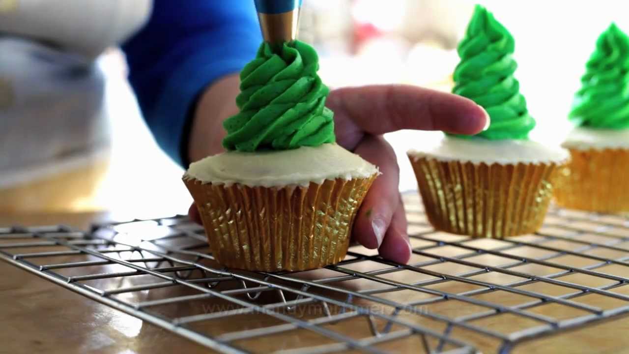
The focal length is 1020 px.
The white frosting @ x=282, y=166: how long?
[1] 5.1 inches
[2] 2.7 inches
[3] 18.3 inches
[4] 9.6 inches
Answer:
[2]
The cupcake @ x=489, y=157: how long?
[1] 4.0 inches
[2] 1.2 inches
[3] 2.2 inches
[4] 7.4 inches
Answer:
[1]
The green frosting swirl @ x=492, y=76: how long?
[1] 1.1 inches
[2] 5.2 inches
[3] 2.4 inches
Answer:
[3]
